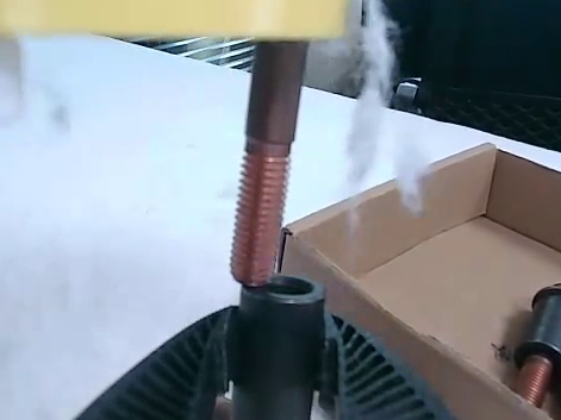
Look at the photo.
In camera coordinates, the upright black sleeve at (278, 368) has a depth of 12 cm.
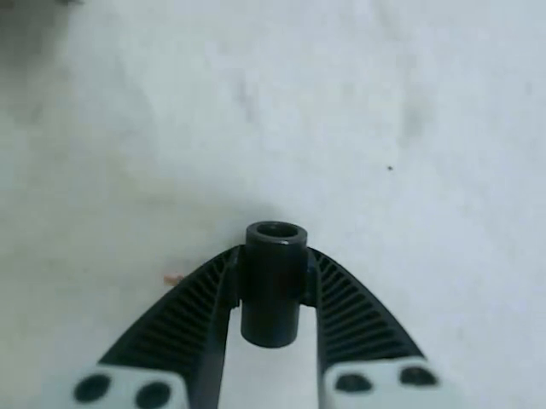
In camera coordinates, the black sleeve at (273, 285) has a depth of 12 cm.
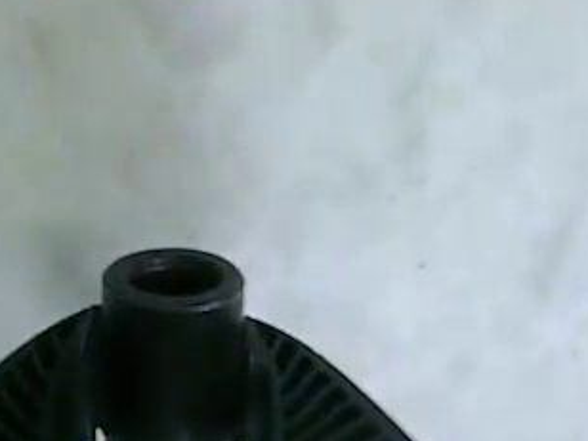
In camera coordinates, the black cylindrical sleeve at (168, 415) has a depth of 12 cm.
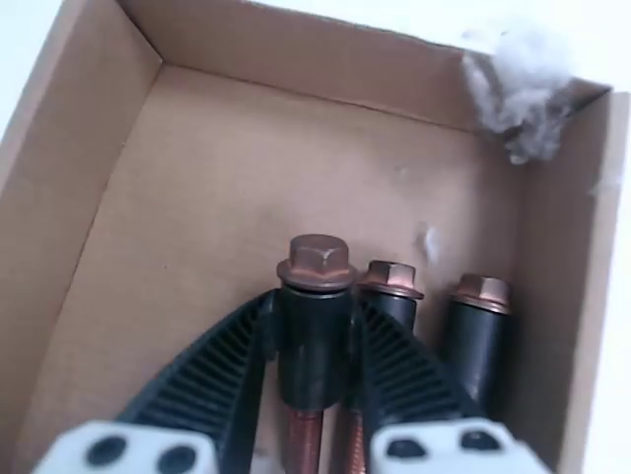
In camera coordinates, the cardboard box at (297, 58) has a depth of 15 cm.
